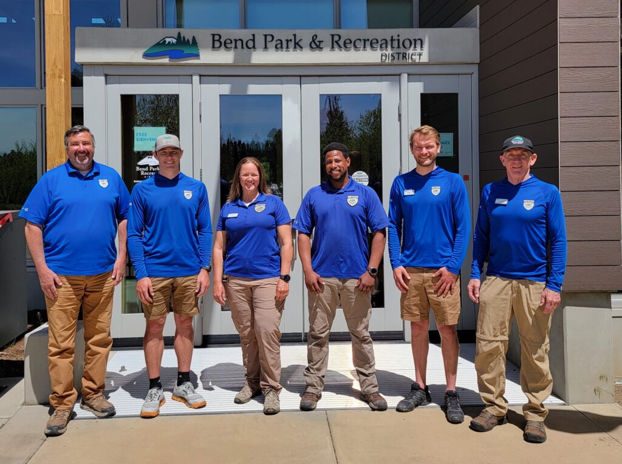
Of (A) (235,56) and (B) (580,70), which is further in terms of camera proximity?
(A) (235,56)

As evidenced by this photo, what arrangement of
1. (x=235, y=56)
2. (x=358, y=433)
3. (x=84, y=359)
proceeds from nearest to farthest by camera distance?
(x=358, y=433)
(x=84, y=359)
(x=235, y=56)

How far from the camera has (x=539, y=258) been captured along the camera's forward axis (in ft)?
12.3

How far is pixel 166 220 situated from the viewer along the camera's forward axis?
13.5 feet

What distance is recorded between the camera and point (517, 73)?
5.00 meters

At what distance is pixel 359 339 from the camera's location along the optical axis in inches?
166

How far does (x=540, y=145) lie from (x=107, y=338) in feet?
11.8

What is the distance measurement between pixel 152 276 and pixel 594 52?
3.63 metres

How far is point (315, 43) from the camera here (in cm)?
579

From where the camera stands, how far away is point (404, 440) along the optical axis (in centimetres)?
366

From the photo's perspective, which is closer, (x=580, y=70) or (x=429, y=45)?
(x=580, y=70)

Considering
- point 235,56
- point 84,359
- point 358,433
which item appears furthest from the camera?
point 235,56

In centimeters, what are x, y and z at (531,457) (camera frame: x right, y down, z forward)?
(130, 133, 342)

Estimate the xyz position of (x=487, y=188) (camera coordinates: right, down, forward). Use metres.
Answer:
(1.19, -0.30, 3.93)

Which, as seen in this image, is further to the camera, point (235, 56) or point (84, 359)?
point (235, 56)

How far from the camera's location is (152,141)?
19.1ft

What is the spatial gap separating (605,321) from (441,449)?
173 cm

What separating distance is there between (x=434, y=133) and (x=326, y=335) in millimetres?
1635

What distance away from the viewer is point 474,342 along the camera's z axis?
6012 mm

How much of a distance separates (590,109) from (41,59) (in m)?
6.41

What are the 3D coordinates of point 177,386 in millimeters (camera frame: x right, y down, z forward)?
(-1008, 1172, 4402)

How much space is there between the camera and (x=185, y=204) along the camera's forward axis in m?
4.18

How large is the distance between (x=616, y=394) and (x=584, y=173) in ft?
5.67
